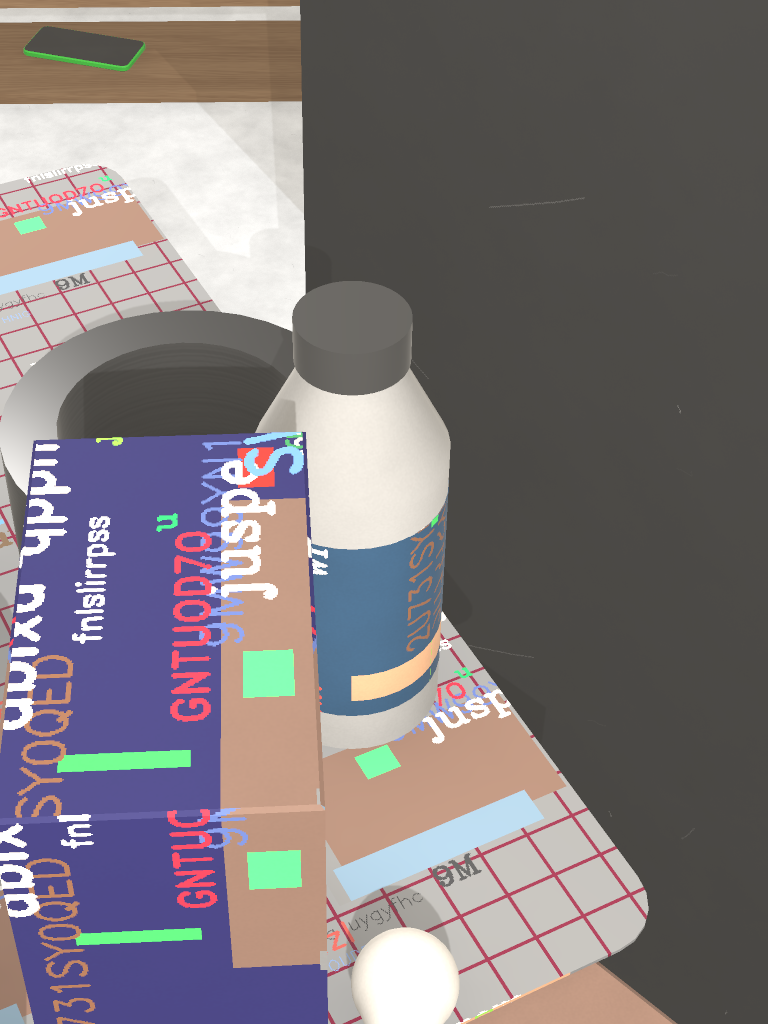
what is distance of the bottle at (369,509) to the camera
(Unit: millimetres) Number only.
448

Could you estimate how far the surface at (645,685) is from the camera? (Unit: millimetres) Number only.
977

How far from the camera would you say the surface at (362,429) is? (Unit: millimetres) Number only.
442

What's the distance to the surface at (559,125) from the camera position? (Unit: millimetres) Number only.
809

